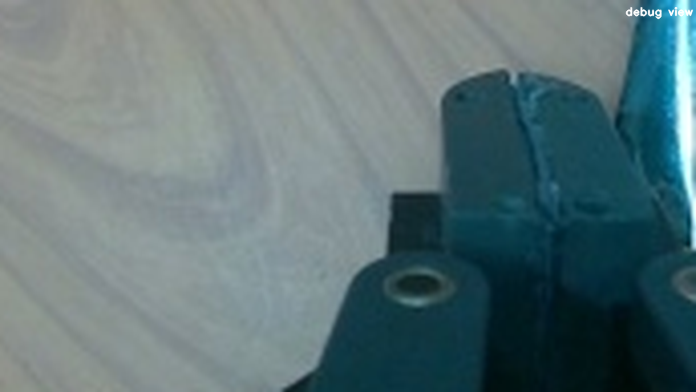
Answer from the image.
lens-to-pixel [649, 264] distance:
7.2 centimeters
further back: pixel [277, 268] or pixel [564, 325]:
Pixel [277, 268]
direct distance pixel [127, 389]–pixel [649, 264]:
8.7 centimeters
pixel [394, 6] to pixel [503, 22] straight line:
1.7 centimeters
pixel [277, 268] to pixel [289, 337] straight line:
1.0 centimeters
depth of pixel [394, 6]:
12.6 centimeters
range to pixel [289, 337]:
12.6 centimeters
